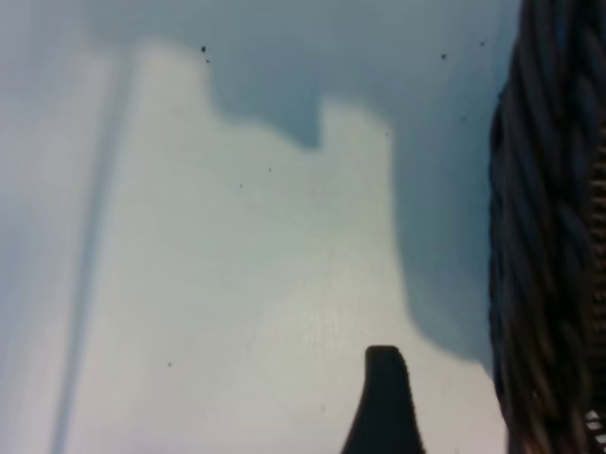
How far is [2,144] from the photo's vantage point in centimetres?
16.6

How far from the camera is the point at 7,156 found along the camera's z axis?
167mm
